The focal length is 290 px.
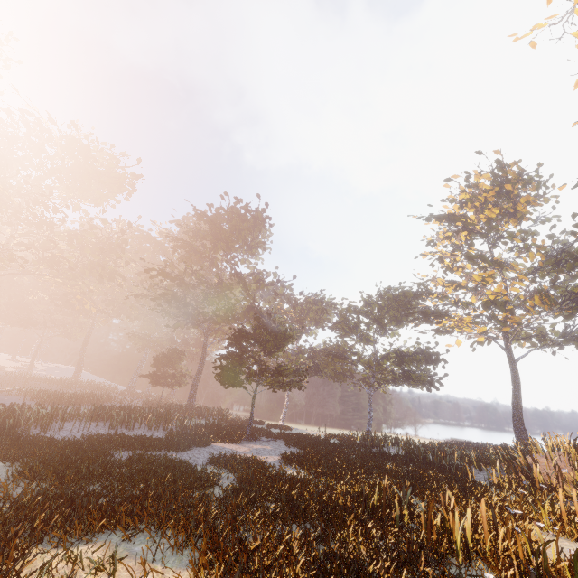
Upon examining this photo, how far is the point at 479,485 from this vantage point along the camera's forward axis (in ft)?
42.8

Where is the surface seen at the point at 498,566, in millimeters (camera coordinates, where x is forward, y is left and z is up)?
(6145, -4464, -5905)

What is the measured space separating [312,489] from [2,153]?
44.7 meters

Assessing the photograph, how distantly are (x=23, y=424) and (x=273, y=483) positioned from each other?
52.4 feet

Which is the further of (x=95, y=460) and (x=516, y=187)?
(x=516, y=187)

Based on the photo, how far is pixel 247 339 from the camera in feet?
68.9

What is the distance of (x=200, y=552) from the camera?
213 inches

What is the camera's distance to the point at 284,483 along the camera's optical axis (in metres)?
10.2

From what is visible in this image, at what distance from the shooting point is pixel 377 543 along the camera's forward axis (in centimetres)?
628

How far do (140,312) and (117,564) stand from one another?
55008 mm

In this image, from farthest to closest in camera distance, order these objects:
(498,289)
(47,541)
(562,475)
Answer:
(498,289) → (562,475) → (47,541)

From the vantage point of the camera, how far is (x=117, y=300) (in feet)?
180

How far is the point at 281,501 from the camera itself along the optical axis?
809 centimetres

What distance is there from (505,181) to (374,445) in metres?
32.2

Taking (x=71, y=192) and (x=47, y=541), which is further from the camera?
(x=71, y=192)

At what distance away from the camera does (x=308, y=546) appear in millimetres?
6133

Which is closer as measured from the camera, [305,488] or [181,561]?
[181,561]

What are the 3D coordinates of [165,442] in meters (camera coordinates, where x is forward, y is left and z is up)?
(15.11, 6.45, -8.05)

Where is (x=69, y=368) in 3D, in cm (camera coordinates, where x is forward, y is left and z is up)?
(7456, 5650, -2062)

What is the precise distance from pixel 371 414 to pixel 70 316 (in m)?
55.1

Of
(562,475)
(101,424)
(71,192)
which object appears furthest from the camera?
(71,192)

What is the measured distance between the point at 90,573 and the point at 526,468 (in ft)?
63.0

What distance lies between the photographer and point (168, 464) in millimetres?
10570
